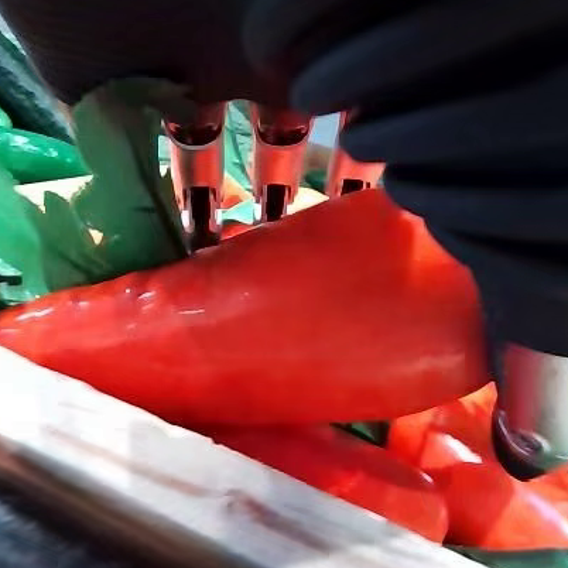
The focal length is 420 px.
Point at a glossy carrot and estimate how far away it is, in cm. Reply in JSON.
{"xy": [331, 312], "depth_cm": 10.7}
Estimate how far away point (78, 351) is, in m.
0.12
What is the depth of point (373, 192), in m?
0.11
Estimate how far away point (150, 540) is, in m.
0.10
